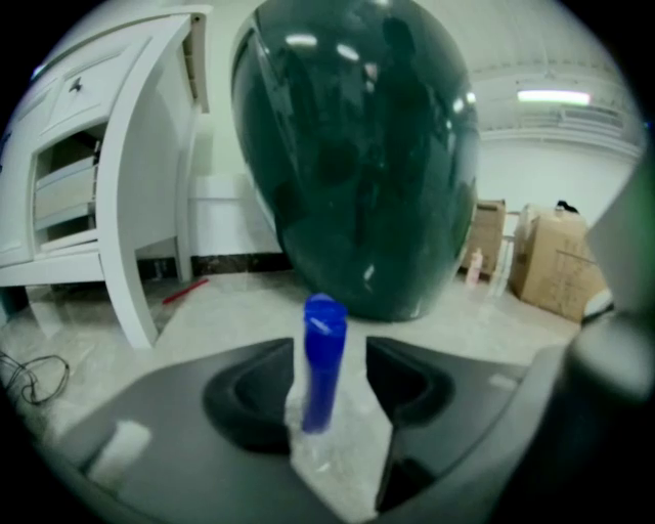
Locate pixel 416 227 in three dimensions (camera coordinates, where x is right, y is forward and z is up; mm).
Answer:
(146, 235, 58)

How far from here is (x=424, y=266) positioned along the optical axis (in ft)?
0.920

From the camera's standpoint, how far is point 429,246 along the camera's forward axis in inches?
10.11

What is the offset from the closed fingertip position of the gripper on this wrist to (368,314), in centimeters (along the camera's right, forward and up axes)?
(9.1, 25.3, -7.7)

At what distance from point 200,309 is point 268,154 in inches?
16.55

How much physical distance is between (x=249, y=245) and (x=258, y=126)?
20.66 inches

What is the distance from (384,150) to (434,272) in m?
0.262

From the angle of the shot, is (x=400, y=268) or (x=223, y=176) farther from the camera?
(x=223, y=176)

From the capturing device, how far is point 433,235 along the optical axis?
247 millimetres

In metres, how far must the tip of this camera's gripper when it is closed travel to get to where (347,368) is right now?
0.178

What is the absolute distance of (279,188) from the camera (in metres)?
0.246

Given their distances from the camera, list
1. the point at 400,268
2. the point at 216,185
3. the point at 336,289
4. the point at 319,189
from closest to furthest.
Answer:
1. the point at 319,189
2. the point at 400,268
3. the point at 336,289
4. the point at 216,185

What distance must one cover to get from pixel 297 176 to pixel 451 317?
1.836 feet

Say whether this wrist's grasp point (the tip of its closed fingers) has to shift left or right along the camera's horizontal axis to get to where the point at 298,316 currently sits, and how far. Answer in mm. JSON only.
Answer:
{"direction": "left", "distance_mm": 86}

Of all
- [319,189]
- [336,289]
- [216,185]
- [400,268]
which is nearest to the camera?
[319,189]

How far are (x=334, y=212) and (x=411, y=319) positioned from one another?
1.160 ft

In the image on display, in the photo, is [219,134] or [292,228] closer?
[292,228]

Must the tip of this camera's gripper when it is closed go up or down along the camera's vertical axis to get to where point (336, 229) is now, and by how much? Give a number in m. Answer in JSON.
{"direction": "up", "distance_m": 0.108}

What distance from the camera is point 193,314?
315 millimetres

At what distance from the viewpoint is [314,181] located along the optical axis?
0.710 ft

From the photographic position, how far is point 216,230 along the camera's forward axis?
552 millimetres

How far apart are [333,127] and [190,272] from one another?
706mm

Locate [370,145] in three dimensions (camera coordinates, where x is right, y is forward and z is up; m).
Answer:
(0.055, 0.169, 0.151)

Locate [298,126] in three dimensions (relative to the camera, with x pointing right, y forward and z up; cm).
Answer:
(-4.1, 16.6, 18.3)

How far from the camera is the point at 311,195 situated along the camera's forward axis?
0.233 metres

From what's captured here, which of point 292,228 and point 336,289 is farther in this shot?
point 336,289

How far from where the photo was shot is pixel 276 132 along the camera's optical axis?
182 mm
